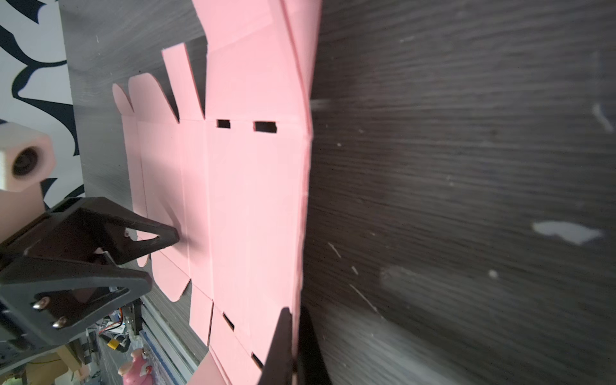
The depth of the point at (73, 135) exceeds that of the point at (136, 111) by 0.314 m.
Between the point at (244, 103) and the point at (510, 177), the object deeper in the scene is the point at (244, 103).
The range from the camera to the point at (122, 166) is 0.309 m.
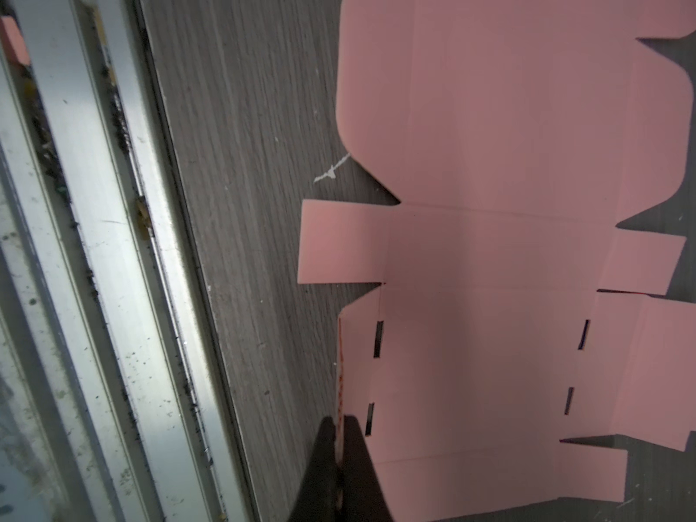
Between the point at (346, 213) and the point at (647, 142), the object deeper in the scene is the point at (647, 142).
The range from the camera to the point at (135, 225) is 0.134 m.
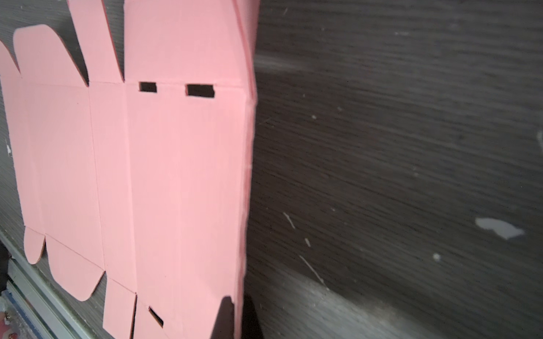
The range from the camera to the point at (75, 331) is 0.217 m.
